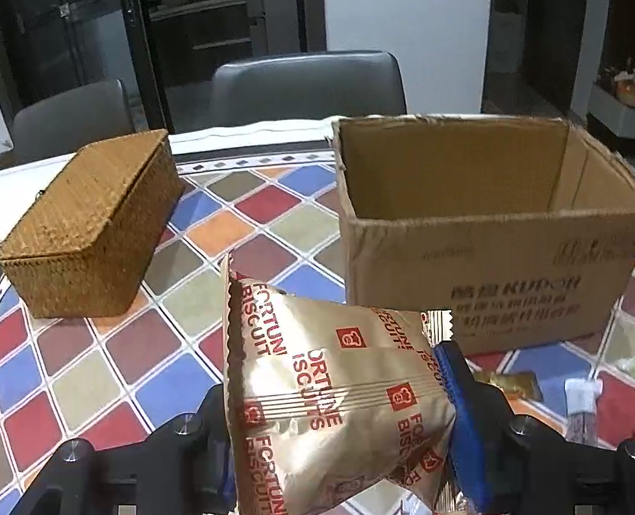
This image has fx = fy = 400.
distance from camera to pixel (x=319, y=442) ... 7.5 centimeters
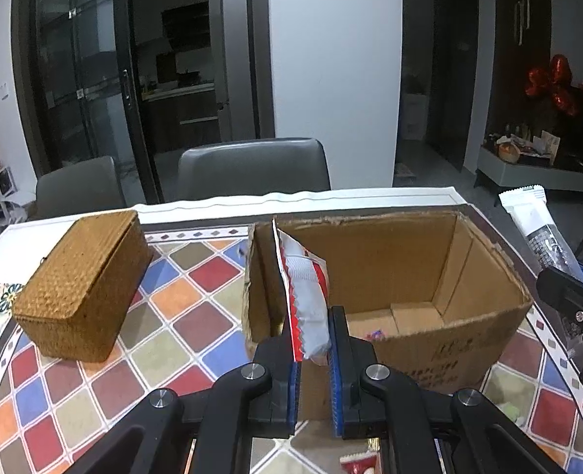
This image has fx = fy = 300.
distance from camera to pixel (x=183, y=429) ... 6.2 centimeters
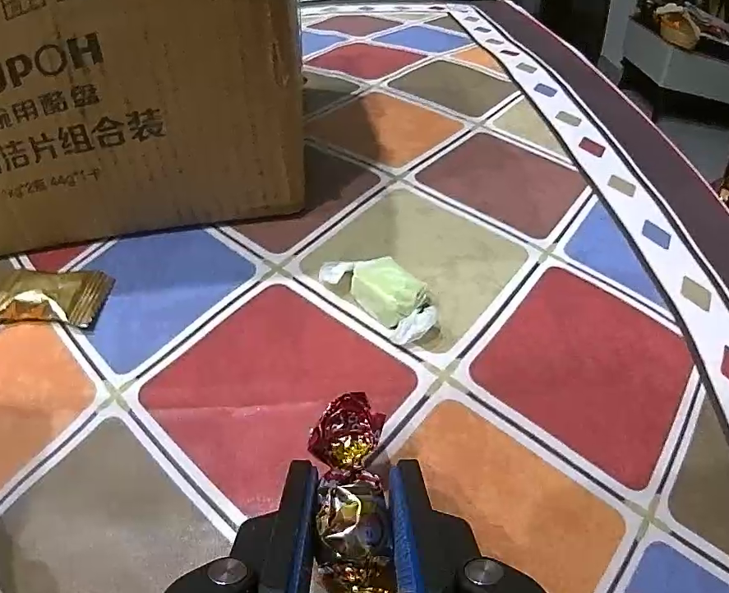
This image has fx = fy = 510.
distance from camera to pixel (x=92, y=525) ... 11.8 centimeters
